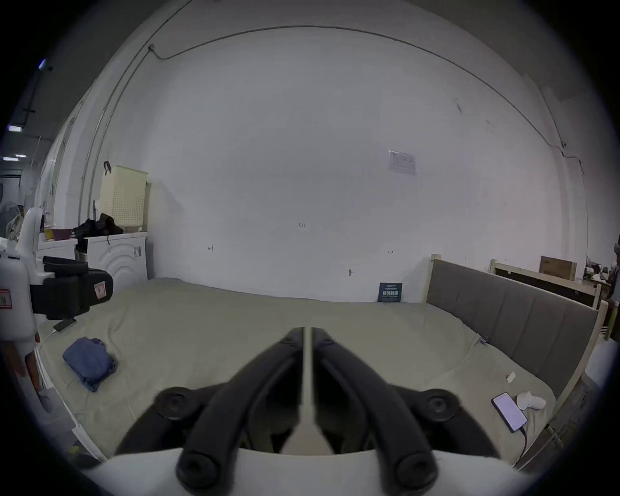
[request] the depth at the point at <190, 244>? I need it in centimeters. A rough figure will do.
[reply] 118 centimeters.
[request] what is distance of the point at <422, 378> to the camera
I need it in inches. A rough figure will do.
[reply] 16 inches.
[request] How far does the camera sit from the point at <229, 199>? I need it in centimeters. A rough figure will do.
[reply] 115 centimeters.
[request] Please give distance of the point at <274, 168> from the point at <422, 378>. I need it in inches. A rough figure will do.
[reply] 52 inches.
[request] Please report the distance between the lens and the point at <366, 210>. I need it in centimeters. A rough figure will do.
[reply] 115 centimeters.
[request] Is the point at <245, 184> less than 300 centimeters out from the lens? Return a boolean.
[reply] True
